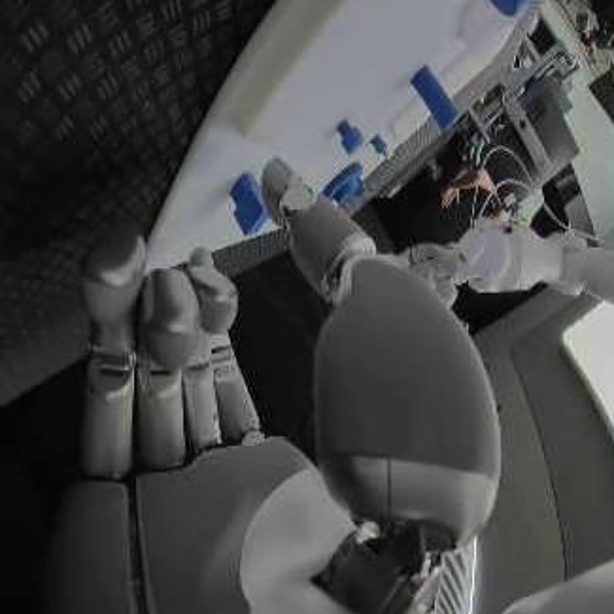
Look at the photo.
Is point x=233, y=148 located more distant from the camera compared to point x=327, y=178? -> no
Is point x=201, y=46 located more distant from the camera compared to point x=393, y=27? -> no
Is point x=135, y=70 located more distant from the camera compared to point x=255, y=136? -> no
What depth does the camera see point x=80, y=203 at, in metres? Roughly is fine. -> Point x=80, y=203 sits about 0.07 m away.
